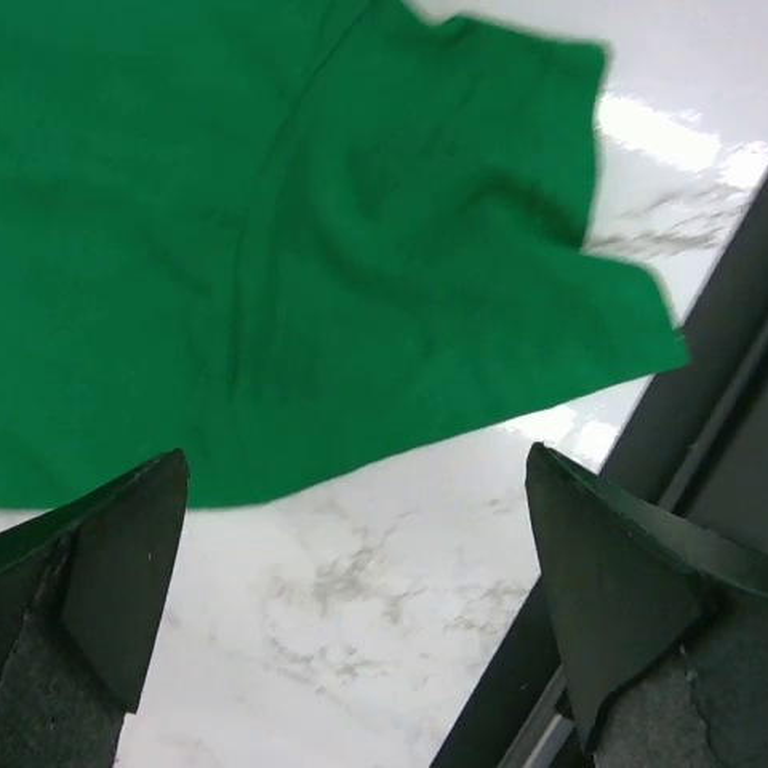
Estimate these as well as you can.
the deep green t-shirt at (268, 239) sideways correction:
left by 1.3 inches
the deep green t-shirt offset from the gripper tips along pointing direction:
4.4 inches
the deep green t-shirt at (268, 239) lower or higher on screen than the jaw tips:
higher
